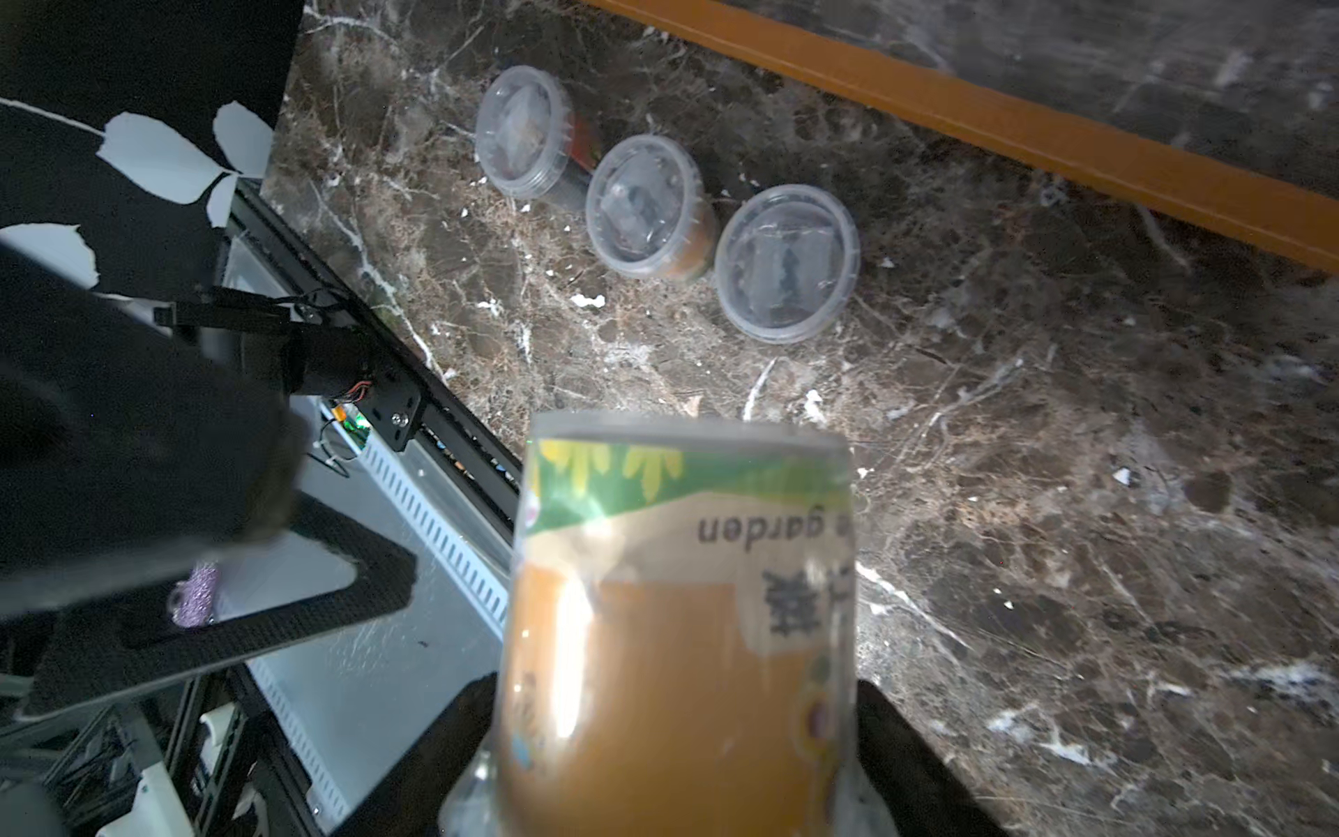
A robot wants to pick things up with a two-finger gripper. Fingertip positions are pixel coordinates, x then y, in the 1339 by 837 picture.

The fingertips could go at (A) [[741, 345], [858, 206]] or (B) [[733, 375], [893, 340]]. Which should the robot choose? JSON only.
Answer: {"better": "A", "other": "slips"}

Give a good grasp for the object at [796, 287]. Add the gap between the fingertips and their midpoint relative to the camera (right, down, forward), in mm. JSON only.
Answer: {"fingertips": [[733, 340], [865, 210]], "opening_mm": 90, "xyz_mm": [72, -76, 255]}

